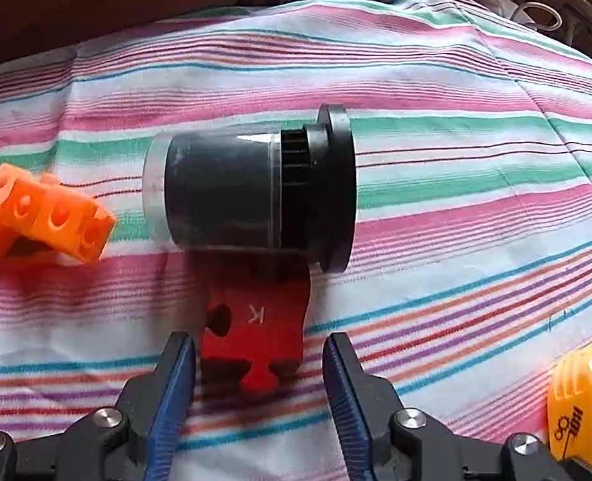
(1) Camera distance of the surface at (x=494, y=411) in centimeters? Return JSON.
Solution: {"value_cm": 12.9}
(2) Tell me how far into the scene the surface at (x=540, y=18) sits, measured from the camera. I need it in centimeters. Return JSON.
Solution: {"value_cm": 68.5}
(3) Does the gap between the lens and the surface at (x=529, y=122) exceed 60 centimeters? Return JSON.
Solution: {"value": false}
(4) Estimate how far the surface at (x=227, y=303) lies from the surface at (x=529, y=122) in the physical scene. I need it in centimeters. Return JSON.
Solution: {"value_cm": 24.6}
